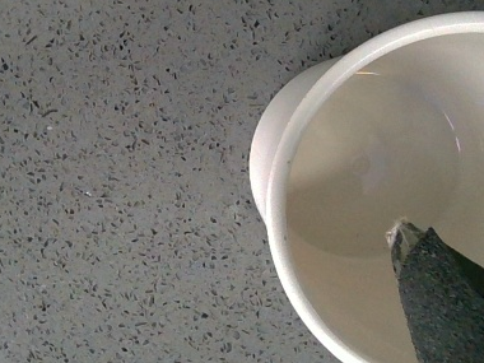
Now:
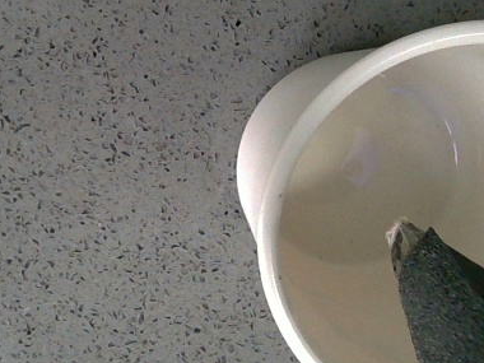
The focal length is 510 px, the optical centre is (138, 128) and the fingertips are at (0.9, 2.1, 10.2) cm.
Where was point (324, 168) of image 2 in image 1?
[332, 164]
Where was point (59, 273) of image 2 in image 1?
[76, 253]
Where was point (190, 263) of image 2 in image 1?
[201, 249]
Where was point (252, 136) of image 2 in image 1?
[263, 129]
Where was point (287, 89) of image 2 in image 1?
[296, 84]
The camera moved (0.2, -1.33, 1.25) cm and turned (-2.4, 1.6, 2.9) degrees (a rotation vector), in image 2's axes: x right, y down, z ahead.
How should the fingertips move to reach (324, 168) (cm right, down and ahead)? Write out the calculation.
Same point in image 1: (332, 164)
Lens distortion: small
With the camera's turn undone = (332, 164) rotated by (2.4, -1.6, -2.9) degrees = (317, 133)
Disparity in y = 133 - 168 = -35 px
Pixels from centre = 133 - 128 = 5 px
Depth = (focal length * move down - pixels from centre * move ahead) / disparity = (510 * (-1.33) - 5 * 1.25) / (-35) = (-678.3 - 6.25) / (-35) = -684.55 / (-35) = 19.6 cm
Right of the camera = (x - centre x) * depth / focal length = (324 - 138) * 19.6 / 510 = 7.1 cm
Down from the camera = (y - centre y) * depth / focal length = (168 - 128) * 19.6 / 510 = 1.5 cm
Offset = (right, down, depth) - fingertips = (7.1, 1.5, 19.6) - (0.9, 2.1, 10.2) = (6.2, -0.6, 9.4) cm
Would the fingertips close on that exact spot? no
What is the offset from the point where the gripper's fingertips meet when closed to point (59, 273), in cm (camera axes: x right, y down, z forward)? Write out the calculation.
Same point in image 1: (76, 253)
Lens distortion: small
With the camera's turn undone = (76, 253) rotated by (2.4, -1.6, -2.9) degrees = (68, 234)
Disparity in y = 234 - 273 = -39 px
Pixels from centre = 234 - 128 = 106 px
Depth = (focal length * move down - pixels from centre * move ahead) / disparity = (510 * (-1.33) - 106 * 1.25) / (-39) = (-678.3 - 132.5) / (-39) = -810.8 / (-39) = 20.8 cm
Right of the camera = (x - centre x) * depth / focal length = (59 - 138) * 20.8 / 510 = -3.2 cm
Down from the camera = (y - centre y) * depth / focal length = (273 - 128) * 20.8 / 510 = 5.9 cm
Offset = (right, down, depth) - fingertips = (-3.2, 5.9, 20.8) - (0.9, 2.1, 10.2) = (-4.1, 3.8, 10.6) cm
Would the fingertips close on that exact spot? no
